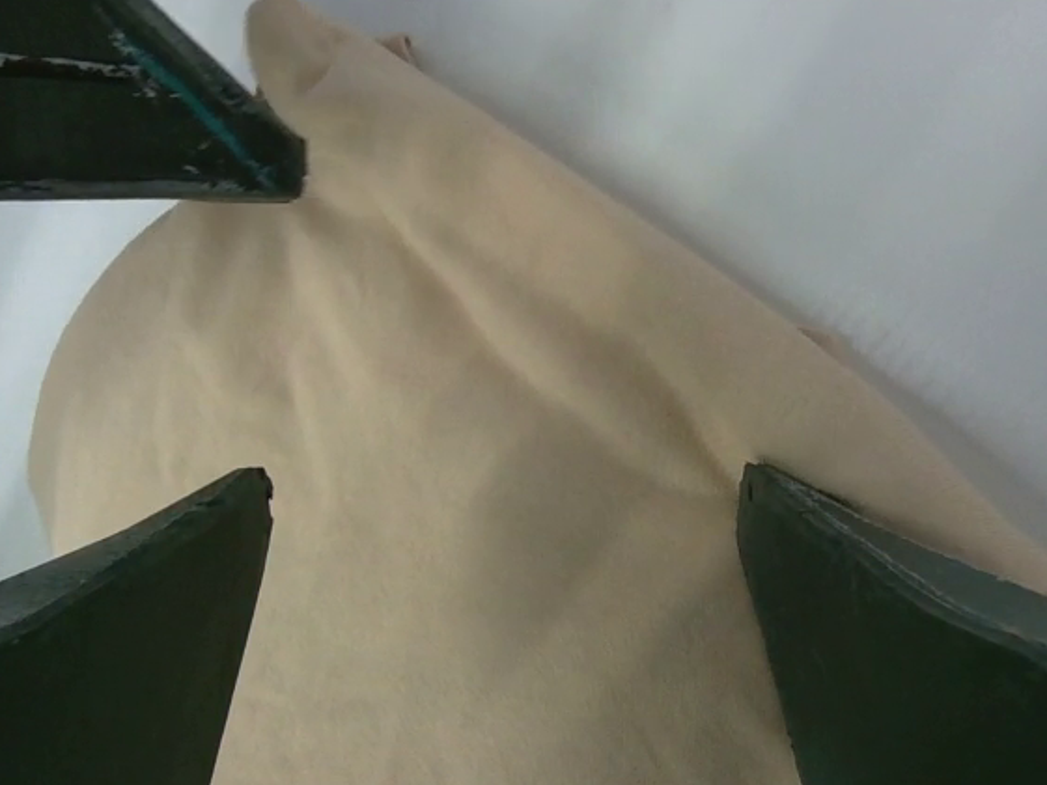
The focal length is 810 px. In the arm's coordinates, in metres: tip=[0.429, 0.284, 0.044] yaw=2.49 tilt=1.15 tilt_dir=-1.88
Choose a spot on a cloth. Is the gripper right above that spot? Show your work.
Cloth: pixel (469, 577)
Spot straight below the gripper: (570, 488)
Gap right in the image ≈ -0.025 m
Gap up in the image ≈ -0.019 m
Image right, in the arm's axes = (cos(yaw), sin(yaw)) = (cos(2.49), sin(2.49)) = (-0.795, 0.606)
Image up, in the arm's axes = (-sin(yaw), cos(yaw)) = (-0.606, -0.795)
Move = gap right · image right + gap up · image up = -0.025 · (-0.795, 0.606) + (-0.019) · (-0.606, -0.795) = (0.031, 0.000) m
New position = tip + move = (0.429, 0.284) + (0.031, 0.000) = (0.460, 0.284) m
Length of the move = √(0.031² + 0.000²) = 0.031 m
Lined up (within 0.02 m)? 0.031 ≥ 0.02, so no
